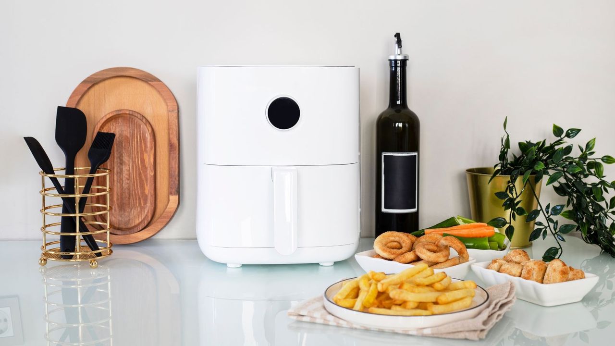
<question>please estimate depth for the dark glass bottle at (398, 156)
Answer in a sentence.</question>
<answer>The distance between the camera and the dark glass bottle at (398, 156) comes out to 1.58 m.</answer>
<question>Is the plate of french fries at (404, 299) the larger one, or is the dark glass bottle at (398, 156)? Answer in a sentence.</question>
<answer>In actual size, the bigger of the dark glass bottle at (398, 156) and the plate of french fries at (404, 299) is the dark glass bottle.</answer>
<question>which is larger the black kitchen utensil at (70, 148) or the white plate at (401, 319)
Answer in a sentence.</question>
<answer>Measured along its longest side, the larger of the black kitchen utensil at (70, 148) and the white plate at (401, 319) is the black kitchen utensil.</answer>
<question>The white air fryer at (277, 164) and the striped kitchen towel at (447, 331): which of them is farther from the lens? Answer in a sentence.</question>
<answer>From the camera's viewpoint, the farther of the white air fryer at (277, 164) and the striped kitchen towel at (447, 331) is the white air fryer.</answer>
